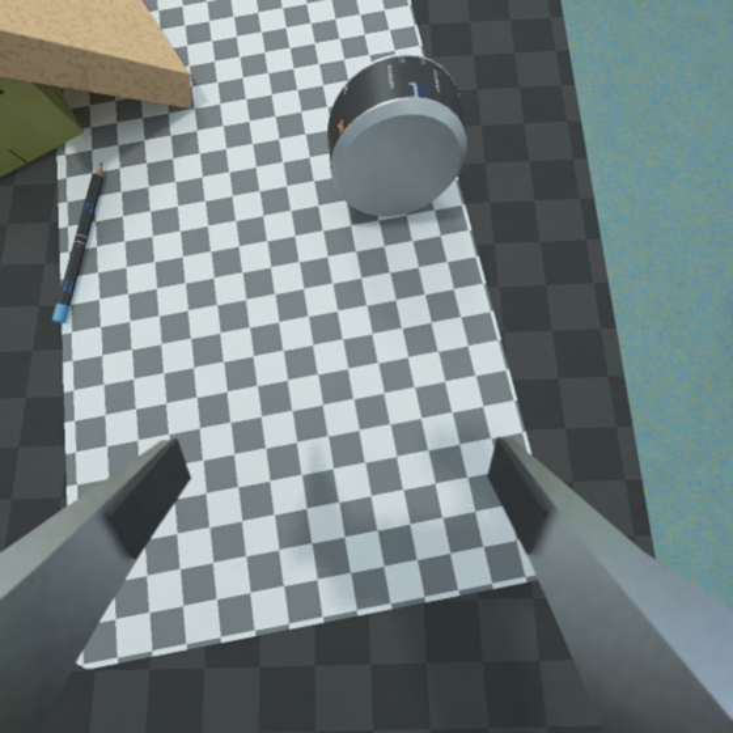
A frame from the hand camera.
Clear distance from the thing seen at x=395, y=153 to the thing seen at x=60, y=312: 19.2 cm
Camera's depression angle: 81°
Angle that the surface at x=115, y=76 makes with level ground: 90°
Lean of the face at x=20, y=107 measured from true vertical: 0°
